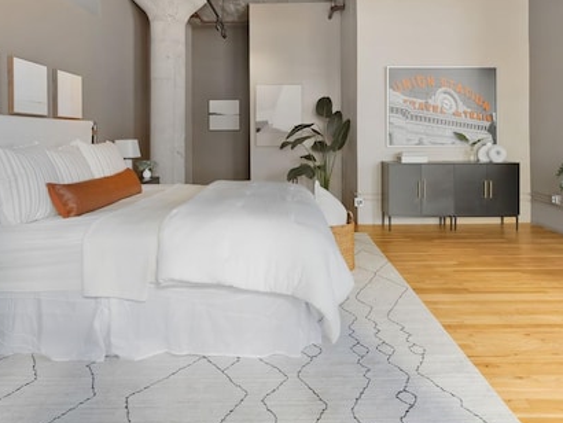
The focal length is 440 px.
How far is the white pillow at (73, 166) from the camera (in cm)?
310.7
